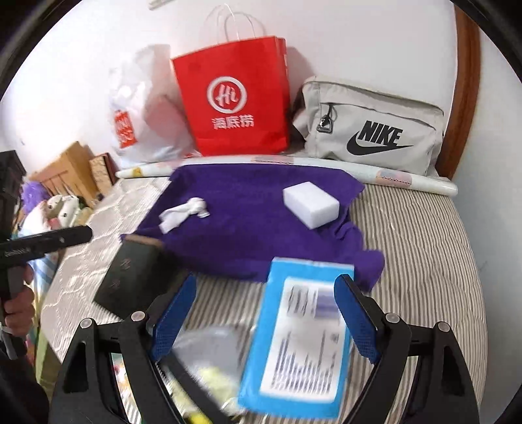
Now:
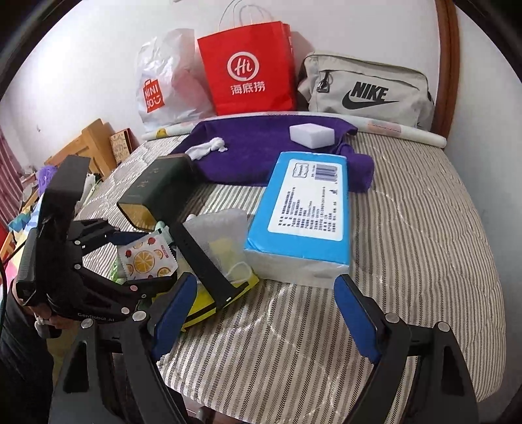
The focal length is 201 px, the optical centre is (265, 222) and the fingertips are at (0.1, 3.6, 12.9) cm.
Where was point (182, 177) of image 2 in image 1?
[158, 269]
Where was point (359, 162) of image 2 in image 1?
[369, 265]
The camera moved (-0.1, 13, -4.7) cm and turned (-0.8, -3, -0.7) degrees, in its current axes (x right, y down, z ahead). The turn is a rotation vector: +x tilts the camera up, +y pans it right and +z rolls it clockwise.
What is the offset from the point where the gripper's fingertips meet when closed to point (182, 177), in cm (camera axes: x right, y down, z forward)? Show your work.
Same point in image 1: (158, 269)
Lens distortion: too large to triangulate
Depth ≈ 28.5 cm
Right of the camera ≈ -12.7 cm
Down from the camera ≈ -6.8 cm
Offset = (right, down, depth) − fingertips = (-12.7, -6.8, 28.5) − (0.1, 3.6, 12.9) = (-12.8, -10.4, 15.6) cm
Is that point where the fingertips would close? no
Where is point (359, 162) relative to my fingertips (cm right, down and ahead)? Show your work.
Same point in image 1: (369, 265)
Lens distortion: too large to triangulate
Depth ≈ 24.5 cm
Right of the camera ≈ 12.9 cm
Down from the camera ≈ -8.1 cm
Offset = (right, down, depth) − fingertips = (12.9, -8.1, 24.5) − (0.1, 3.6, 12.9) = (12.8, -11.7, 11.6) cm
Is that point where the fingertips would close? no
